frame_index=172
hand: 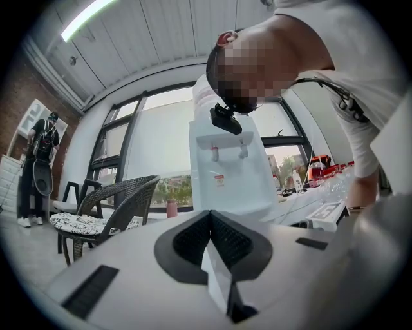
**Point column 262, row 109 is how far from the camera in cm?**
123.5

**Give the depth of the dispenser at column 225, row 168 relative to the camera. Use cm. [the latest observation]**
36.1

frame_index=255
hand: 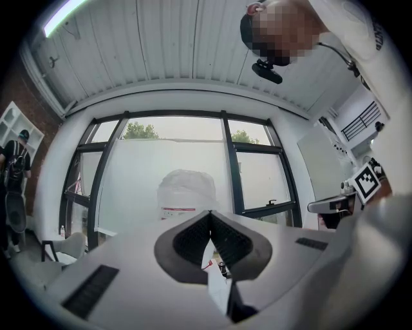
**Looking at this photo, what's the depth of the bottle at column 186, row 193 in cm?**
35.0

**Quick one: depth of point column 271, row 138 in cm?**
151.9

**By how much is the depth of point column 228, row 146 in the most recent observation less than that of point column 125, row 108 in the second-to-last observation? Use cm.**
35.4

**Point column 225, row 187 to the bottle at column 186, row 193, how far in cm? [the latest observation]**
73.7

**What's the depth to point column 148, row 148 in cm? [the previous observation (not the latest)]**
112.9

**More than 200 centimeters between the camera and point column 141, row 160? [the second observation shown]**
no

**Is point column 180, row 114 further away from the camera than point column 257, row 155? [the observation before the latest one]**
yes

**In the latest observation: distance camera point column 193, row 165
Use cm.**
108.7

